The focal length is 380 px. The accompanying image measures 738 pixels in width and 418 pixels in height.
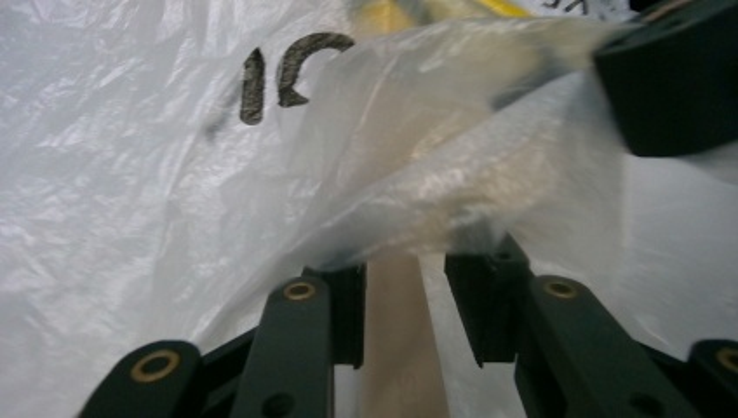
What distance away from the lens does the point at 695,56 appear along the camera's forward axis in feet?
0.204

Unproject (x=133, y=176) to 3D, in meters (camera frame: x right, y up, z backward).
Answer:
(-0.100, 0.014, -0.159)

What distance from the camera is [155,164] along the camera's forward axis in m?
0.164

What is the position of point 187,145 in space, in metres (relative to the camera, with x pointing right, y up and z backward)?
(-0.084, 0.029, -0.173)

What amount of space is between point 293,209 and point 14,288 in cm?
9.5

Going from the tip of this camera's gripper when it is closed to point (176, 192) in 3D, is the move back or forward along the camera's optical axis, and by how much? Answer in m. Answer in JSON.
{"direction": "forward", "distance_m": 0.042}

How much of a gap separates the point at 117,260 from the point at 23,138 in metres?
0.084

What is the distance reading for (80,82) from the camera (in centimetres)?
19.4

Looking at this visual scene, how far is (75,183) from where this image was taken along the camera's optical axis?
0.507 feet

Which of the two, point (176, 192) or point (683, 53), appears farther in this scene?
point (176, 192)

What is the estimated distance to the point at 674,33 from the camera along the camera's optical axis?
2.45 inches

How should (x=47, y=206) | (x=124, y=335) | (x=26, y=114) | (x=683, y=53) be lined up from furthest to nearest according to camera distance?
1. (x=26, y=114)
2. (x=47, y=206)
3. (x=124, y=335)
4. (x=683, y=53)

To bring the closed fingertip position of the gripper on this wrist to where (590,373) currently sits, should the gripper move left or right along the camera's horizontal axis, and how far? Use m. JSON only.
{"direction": "right", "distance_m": 0.019}

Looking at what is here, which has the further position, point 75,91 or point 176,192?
point 75,91

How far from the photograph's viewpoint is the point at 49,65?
0.200 metres

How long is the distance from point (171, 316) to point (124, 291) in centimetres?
2.0

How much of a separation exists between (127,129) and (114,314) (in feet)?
0.304

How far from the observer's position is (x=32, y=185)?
15.1cm

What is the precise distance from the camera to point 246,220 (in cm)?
14.2

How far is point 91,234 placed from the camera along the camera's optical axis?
0.464ft

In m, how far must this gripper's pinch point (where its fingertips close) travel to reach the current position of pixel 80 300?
0.110

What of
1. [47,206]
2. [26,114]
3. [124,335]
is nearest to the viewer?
[124,335]

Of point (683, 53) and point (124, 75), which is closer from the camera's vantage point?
point (683, 53)

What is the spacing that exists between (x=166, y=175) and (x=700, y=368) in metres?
0.176

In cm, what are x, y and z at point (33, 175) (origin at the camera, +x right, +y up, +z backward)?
(-13.9, 1.4, -15.5)

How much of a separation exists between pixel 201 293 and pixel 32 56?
0.596 feet

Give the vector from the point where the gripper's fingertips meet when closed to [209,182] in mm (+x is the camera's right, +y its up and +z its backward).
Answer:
(-78, 19, -47)
